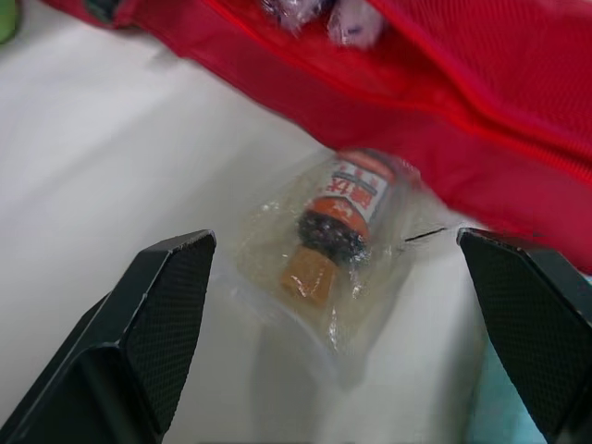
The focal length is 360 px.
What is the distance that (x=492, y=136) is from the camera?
14.7 cm

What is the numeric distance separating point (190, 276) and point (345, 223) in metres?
0.065

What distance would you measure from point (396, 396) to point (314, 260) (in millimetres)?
55

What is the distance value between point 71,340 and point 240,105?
157 mm

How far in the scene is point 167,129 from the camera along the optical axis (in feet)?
0.605

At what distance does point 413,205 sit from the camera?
0.147 m

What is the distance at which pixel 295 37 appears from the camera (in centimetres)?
19.7

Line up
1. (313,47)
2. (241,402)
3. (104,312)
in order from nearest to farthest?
(104,312), (241,402), (313,47)

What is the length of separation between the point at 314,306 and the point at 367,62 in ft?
0.422

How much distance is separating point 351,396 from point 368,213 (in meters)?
0.064

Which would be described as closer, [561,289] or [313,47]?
[561,289]

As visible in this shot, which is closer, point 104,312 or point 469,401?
point 104,312

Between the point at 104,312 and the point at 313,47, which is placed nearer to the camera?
the point at 104,312

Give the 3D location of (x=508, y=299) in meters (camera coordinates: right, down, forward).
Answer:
(0.046, 0.016, 0.077)

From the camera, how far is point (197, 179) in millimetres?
168

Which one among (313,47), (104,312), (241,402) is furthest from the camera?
(313,47)

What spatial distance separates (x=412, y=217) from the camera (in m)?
0.147

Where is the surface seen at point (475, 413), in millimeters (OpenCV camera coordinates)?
(59, 62, 117)

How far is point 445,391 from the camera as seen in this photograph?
4.88 inches

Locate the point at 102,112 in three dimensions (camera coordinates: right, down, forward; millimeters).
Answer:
(-103, -59, 190)

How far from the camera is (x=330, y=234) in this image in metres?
0.133

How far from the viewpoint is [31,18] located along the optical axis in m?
0.231
